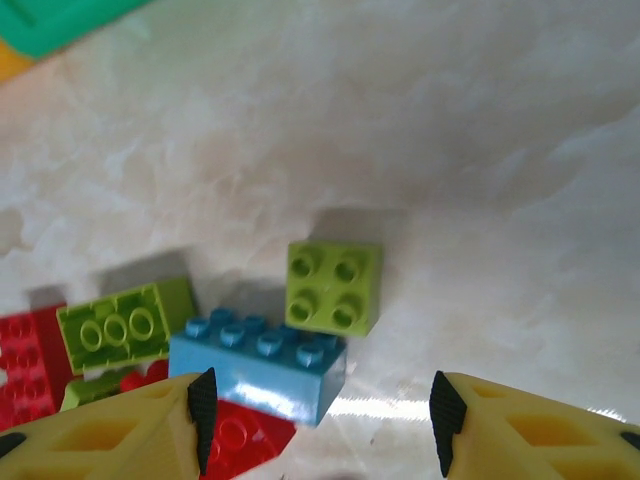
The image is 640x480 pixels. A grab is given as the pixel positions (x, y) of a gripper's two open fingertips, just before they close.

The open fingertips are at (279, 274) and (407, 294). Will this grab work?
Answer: Yes

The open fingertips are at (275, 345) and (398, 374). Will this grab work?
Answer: No

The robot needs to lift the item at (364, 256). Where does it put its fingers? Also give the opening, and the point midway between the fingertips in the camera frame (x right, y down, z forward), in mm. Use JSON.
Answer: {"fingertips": [[278, 258], [406, 309]], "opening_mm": 55, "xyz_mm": [7, 15, 153]}

